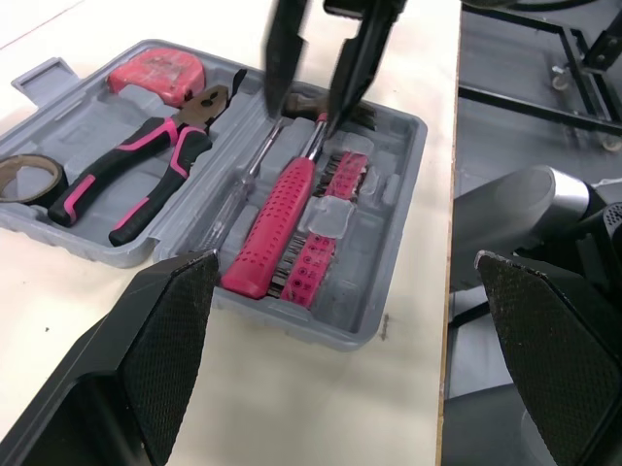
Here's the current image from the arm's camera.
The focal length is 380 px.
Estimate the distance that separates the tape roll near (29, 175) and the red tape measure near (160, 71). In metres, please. 0.123 m
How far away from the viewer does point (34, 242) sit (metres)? 0.199 m
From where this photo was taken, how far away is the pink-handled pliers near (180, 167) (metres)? 0.235 m
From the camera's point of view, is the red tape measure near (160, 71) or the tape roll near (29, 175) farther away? the red tape measure
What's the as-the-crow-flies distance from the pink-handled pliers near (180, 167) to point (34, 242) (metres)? 0.088 m
